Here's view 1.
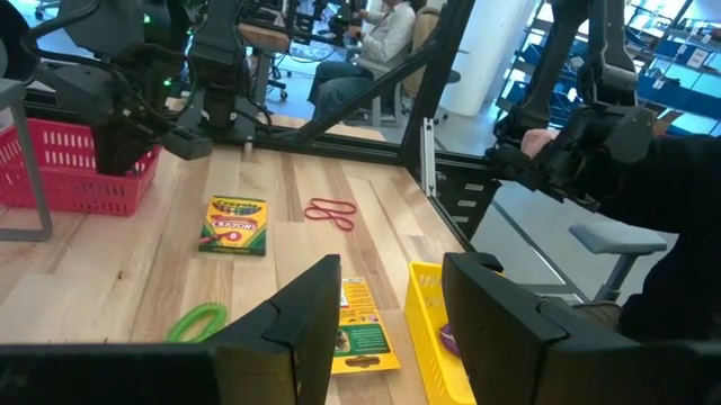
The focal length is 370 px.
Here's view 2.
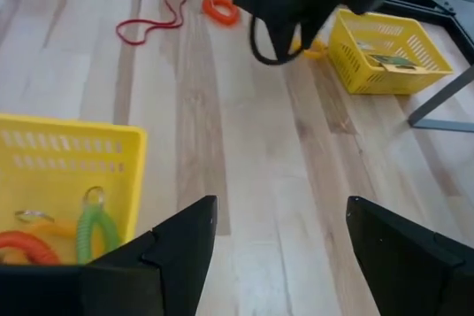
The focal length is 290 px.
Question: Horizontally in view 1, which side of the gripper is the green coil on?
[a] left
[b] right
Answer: a

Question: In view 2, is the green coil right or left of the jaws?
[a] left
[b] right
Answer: a

